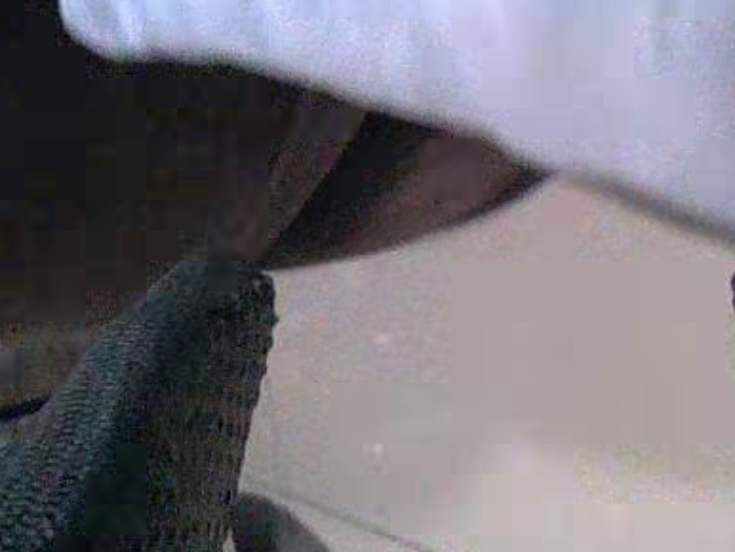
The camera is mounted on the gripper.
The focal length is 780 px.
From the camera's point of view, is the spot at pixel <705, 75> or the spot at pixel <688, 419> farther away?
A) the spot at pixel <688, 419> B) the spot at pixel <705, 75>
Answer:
A)
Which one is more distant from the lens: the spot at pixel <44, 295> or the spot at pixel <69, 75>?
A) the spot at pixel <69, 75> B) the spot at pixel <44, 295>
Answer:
B)
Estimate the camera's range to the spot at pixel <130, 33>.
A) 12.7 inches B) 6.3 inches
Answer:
B)
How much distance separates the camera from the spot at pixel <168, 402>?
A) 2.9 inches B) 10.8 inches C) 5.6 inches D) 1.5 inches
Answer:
A)
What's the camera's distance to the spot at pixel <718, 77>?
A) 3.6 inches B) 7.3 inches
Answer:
A)
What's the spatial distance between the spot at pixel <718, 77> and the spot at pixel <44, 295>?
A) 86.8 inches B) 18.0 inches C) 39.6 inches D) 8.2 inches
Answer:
D)
